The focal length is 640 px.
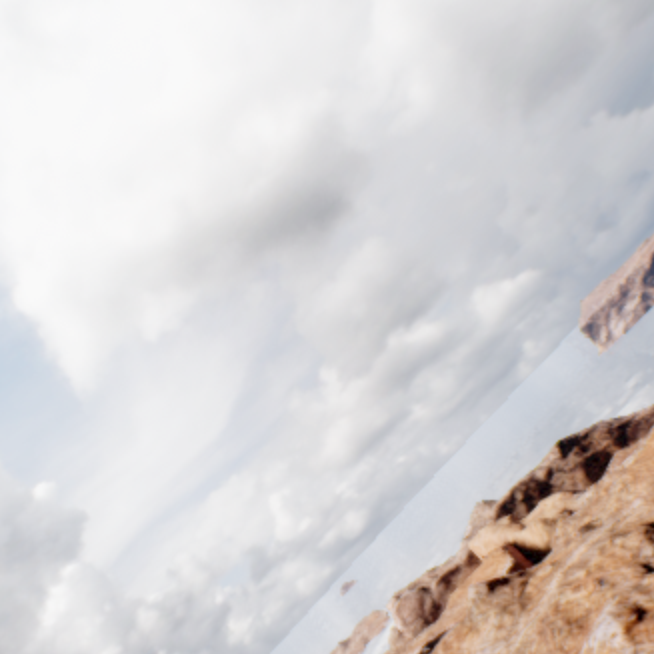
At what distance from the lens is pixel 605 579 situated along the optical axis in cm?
3228

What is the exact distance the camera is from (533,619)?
40.5 meters

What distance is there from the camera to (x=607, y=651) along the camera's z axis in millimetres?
27207

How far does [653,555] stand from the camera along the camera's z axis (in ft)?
107

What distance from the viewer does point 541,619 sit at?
34.6 meters

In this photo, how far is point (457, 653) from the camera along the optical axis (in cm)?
4761
